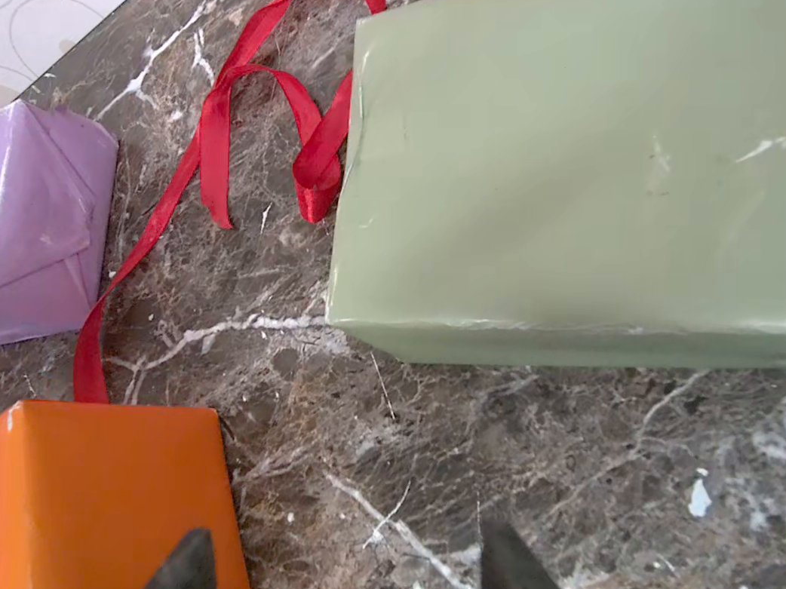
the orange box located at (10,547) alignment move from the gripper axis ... left by 11 centimeters / down by 7 centimeters
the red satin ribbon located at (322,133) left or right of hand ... left
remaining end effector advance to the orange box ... 5 centimeters
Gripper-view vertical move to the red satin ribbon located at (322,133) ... up
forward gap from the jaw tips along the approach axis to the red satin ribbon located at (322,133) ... 23 centimeters
